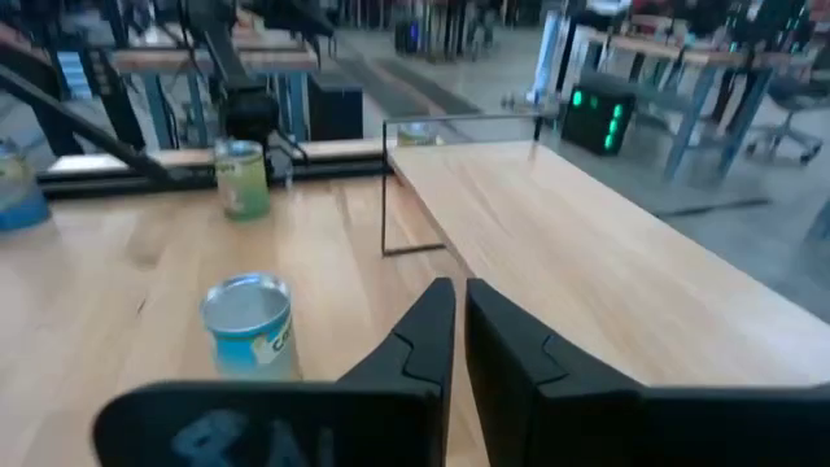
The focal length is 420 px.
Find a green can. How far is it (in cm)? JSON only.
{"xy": [237, 155], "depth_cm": 57.7}
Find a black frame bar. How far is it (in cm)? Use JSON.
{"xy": [391, 252], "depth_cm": 56.6}
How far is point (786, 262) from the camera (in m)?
2.29
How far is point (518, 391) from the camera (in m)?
0.07
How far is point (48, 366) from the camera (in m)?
0.38
